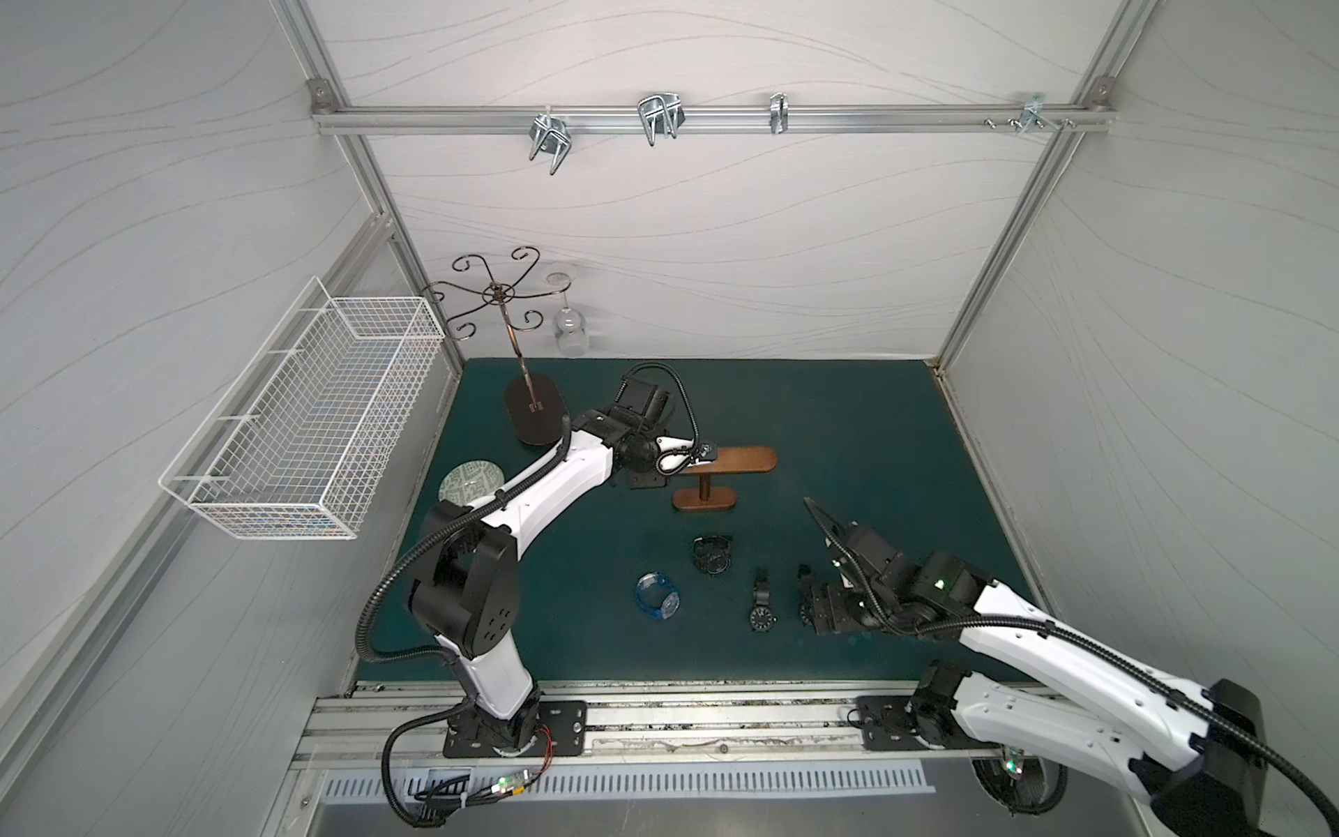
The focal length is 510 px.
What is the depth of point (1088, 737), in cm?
51.7
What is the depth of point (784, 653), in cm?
83.0
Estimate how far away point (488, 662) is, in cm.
53.8
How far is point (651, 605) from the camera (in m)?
0.87
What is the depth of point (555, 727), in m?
0.76
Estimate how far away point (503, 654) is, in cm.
56.8
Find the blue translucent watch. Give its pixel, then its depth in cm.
(654, 592), 88.0 cm
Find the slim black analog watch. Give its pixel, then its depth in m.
(761, 619), 0.842 m
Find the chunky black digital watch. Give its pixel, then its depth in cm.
(712, 553), 87.7 cm
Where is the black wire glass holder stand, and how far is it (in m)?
(536, 404), 1.134 m
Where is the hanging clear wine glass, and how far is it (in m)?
(570, 326), 0.996 m
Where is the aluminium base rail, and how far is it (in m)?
(634, 726), 0.764 m
